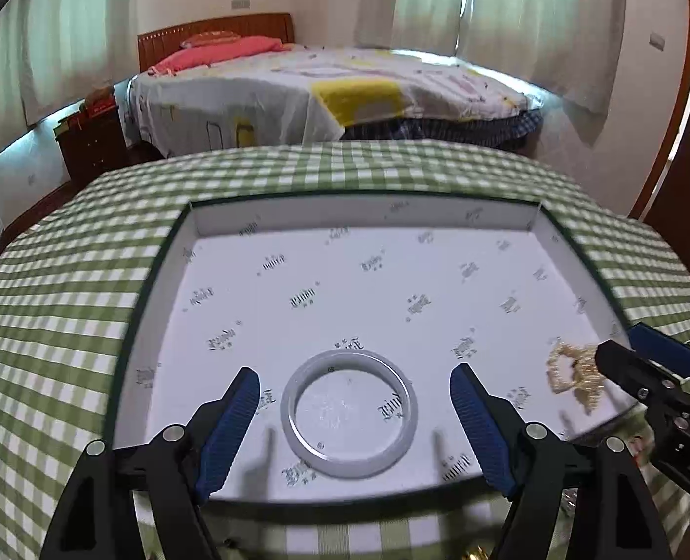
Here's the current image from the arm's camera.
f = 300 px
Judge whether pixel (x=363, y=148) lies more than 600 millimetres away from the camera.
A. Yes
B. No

B.

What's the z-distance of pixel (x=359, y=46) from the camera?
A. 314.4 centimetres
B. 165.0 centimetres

B.

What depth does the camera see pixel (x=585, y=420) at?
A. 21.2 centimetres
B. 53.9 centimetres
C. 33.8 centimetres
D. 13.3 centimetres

D.

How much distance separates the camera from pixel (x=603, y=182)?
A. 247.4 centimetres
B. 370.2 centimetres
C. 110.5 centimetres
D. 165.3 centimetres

C.

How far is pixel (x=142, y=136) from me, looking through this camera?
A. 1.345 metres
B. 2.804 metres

A.

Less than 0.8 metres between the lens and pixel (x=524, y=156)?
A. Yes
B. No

B.

